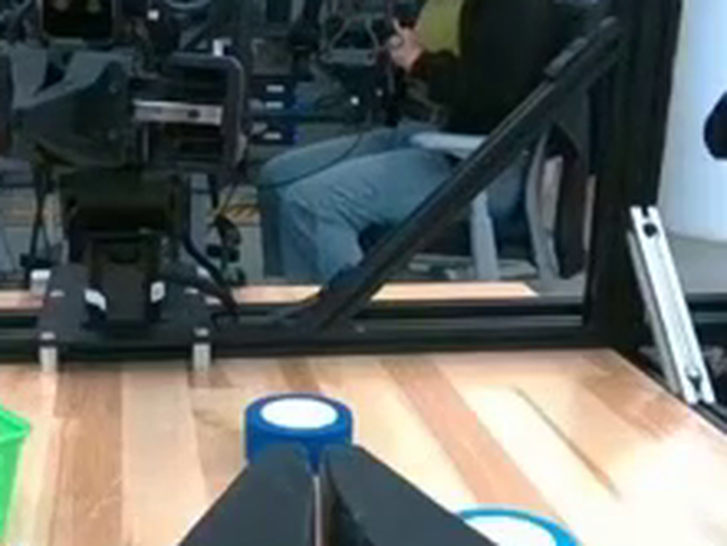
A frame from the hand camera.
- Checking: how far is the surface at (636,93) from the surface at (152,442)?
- about 416 mm
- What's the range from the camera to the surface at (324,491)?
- about 95 mm
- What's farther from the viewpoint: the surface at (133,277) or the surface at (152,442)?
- the surface at (133,277)
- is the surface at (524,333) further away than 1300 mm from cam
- no
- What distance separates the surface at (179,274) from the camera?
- about 770 mm
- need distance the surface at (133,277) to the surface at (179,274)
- about 48 mm
